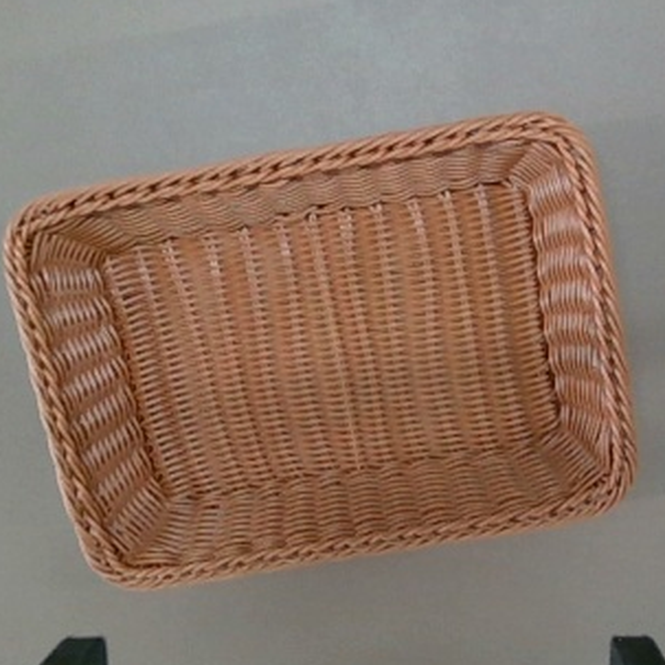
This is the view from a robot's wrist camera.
What's the end-to-end length of the brown basket in millimetres? Use a full sentence.
Tip to tip, the brown basket measures about 339 millimetres.
How wide is the brown basket from the gripper's point of view in millimetres? Use a full sentence.
The brown basket has a width of 241 millimetres.
What distance separates the brown basket from the camera in millimetres? Use a full sentence.
From the viewpoint of this photo, the brown basket is 554 millimetres away.
